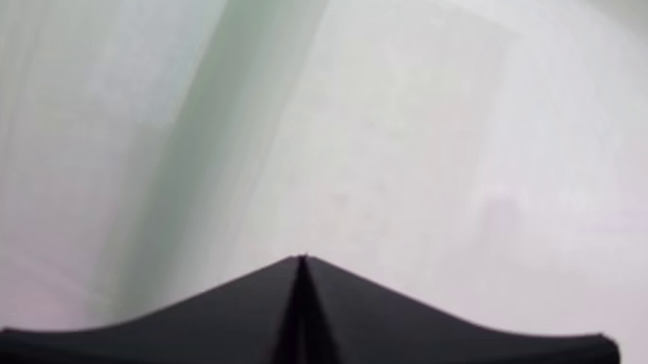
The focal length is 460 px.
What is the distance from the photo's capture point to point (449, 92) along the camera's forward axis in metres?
0.60

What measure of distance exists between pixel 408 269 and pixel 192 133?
1.103ft

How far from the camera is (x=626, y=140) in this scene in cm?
63.1

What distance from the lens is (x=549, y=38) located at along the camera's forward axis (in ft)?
2.02

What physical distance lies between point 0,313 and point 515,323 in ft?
2.51

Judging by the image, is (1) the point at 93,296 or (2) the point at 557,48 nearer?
(1) the point at 93,296

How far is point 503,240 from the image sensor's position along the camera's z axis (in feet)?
1.99

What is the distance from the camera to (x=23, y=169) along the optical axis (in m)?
0.55

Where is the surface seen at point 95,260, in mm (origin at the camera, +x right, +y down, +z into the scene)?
(-306, 111, 556)

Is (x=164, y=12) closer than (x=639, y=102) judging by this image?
Yes

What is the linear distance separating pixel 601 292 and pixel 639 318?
12.4 cm

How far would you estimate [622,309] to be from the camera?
0.63 m

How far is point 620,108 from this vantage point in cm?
63.0

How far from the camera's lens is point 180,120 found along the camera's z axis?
569 millimetres

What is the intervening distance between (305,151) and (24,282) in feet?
1.48

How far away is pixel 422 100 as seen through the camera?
1.961 ft

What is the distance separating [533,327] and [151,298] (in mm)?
551

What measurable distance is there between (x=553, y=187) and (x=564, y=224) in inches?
2.35

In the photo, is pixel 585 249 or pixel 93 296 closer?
pixel 93 296

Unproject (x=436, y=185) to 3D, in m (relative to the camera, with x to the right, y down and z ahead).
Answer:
(0.150, 0.006, 0.599)

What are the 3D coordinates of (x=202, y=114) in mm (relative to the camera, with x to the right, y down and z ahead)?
(-157, -87, 571)
